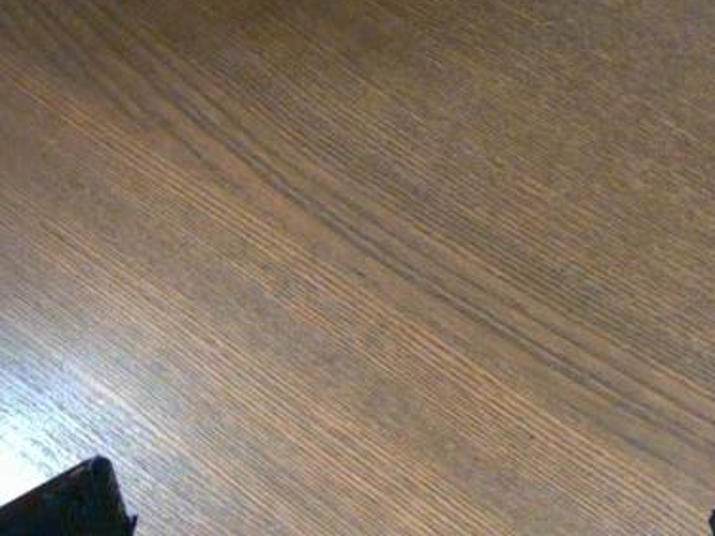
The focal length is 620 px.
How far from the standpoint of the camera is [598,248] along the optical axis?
0.23 m

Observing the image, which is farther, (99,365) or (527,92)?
(99,365)

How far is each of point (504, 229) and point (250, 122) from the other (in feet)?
0.39

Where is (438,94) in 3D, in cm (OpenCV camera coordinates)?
(3.4, -7.2, 25.5)

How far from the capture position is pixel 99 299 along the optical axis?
27.4 cm

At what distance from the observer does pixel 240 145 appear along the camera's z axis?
0.27 m

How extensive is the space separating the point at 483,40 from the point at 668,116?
0.08 metres

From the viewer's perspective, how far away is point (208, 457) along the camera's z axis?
10.02 inches

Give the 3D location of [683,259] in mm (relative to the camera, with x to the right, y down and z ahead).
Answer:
(126, -3, 225)

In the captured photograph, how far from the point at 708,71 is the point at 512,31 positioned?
80mm

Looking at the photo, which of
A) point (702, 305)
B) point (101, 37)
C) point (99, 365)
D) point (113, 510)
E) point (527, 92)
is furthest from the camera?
point (101, 37)

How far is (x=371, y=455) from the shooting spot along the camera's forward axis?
0.24 m

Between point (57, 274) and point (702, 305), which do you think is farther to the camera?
point (57, 274)

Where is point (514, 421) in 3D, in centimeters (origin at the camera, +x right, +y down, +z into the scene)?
(6.0, 5.9, 23.1)

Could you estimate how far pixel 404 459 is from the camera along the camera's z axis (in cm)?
23.8

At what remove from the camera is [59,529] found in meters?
0.08

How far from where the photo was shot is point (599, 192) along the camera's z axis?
23.5 centimetres

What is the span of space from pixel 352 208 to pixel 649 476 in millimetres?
154

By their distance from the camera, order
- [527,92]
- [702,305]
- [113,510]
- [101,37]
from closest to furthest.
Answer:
1. [113,510]
2. [702,305]
3. [527,92]
4. [101,37]

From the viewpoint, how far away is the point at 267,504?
0.810 feet

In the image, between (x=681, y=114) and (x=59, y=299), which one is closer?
(x=681, y=114)

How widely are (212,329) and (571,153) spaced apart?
0.16m

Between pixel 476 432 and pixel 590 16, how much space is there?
0.575ft
